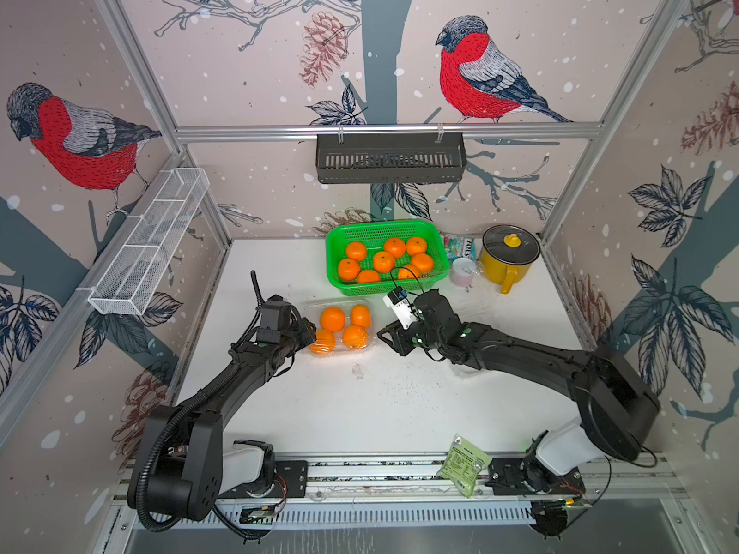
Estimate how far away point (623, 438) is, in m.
0.431
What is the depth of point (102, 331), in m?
0.718
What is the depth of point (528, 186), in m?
1.107
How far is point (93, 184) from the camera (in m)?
0.703
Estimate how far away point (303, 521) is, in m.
0.705
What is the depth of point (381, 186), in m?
1.118
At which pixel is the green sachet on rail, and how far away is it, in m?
(460, 466), 0.754 m
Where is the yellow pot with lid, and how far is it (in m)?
(508, 251), 1.026 m
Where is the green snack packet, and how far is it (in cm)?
(458, 245), 116.0 cm
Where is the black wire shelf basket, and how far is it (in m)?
(345, 158), 1.078 m
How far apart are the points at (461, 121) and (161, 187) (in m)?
0.828
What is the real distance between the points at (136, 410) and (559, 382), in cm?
91.8
